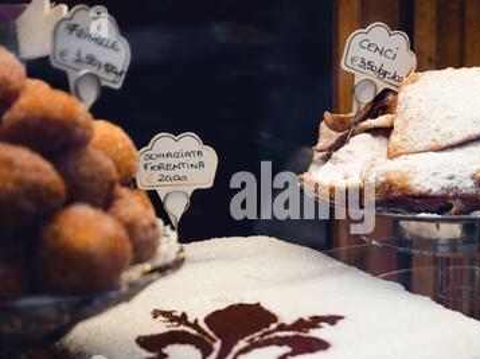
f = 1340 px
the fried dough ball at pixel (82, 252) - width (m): 0.062
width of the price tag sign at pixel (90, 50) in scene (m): 0.064
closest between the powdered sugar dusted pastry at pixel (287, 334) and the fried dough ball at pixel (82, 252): fried dough ball
